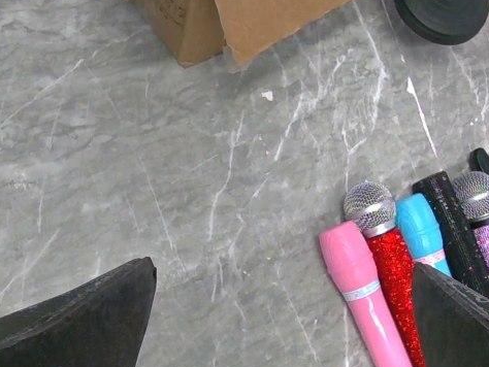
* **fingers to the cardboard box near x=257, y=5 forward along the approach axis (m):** 0.256
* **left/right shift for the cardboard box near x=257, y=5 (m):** 0.029 to the left
